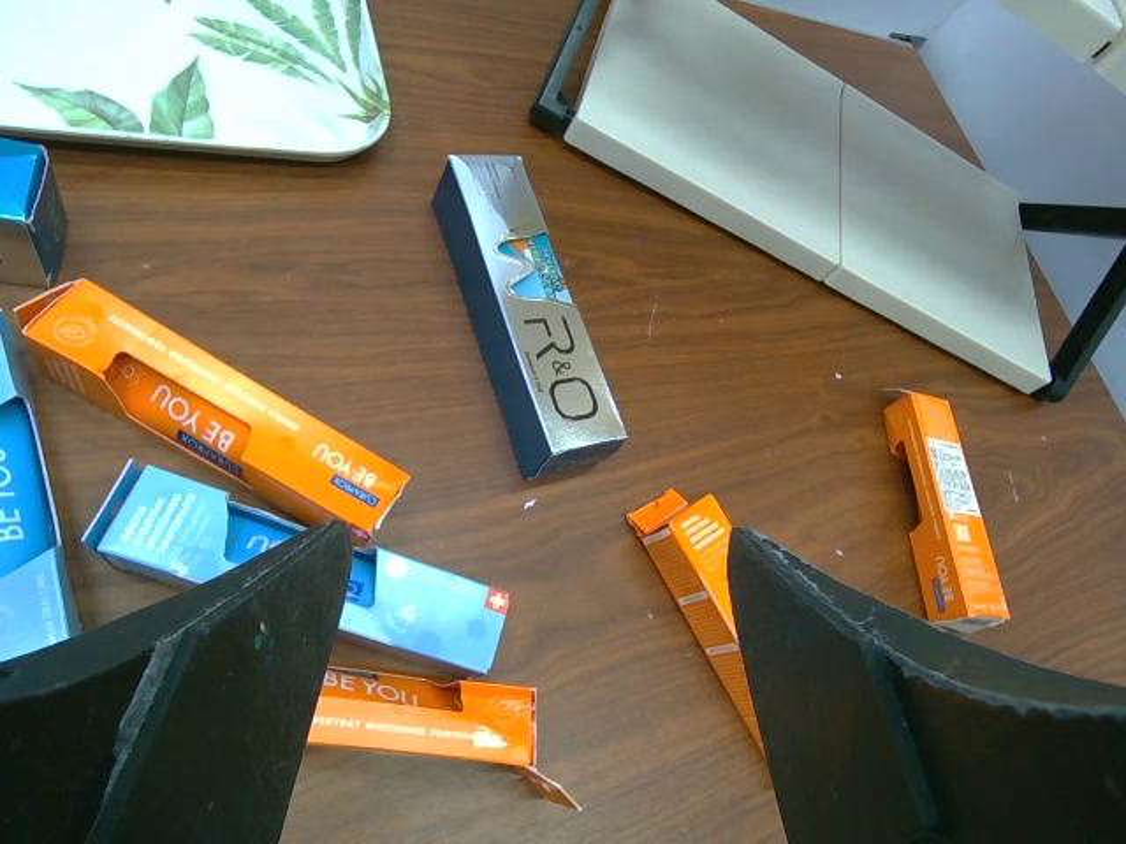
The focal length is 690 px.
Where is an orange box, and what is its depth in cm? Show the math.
Pixel: (963, 596)
Edges: (909, 394), (972, 630)
Size in the image = sqrt((972 - 909)^2 + (630 - 394)^2) = 244 px
Actual size ≈ 16.4 cm
Depth = focal length * actual size / size in the image = 690 * 16.4 / 244 = 46.4 cm
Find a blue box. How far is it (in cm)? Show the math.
Pixel: (32, 215)
Edges: (34, 145), (34, 285)
Size in the image = 285 - 145 = 140 px
Actual size ≈ 6.0 cm
Depth = focal length * actual size / size in the image = 690 * 6.0 / 140 = 29.6 cm
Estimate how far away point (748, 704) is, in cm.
36.2
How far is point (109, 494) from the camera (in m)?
0.261
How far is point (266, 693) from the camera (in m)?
0.105
